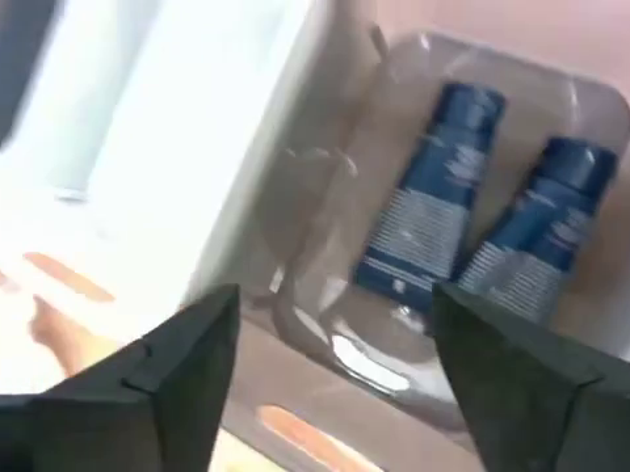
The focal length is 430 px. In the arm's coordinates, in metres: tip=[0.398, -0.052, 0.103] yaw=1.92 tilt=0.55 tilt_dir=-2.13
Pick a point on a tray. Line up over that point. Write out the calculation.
Tray: pixel (595, 98)
Where the gripper would land: (401, 285)
Offset right in the image ≈ 0.086 m
Offset up in the image ≈ 0.084 m
Image right, in the arm's axes = (cos(yaw), sin(yaw)) = (cos(1.92), sin(1.92)) = (-0.342, 0.940)
Image up, in the arm's axes = (-sin(yaw), cos(yaw)) = (-0.940, -0.342)
Move = offset right × image right + offset up × image up = 0.086 × (-0.342, 0.940) + 0.084 × (-0.940, -0.342) = (-0.108, 0.052) m
New position = tip + move = (0.398, -0.052) + (-0.108, 0.052) = (0.290, 0.000) m
Length of the move = √((-0.108)² + 0.052²) = 0.120 m
Lined up before the move (within 0.02 m)? 0.120 ≥ 0.02, so no
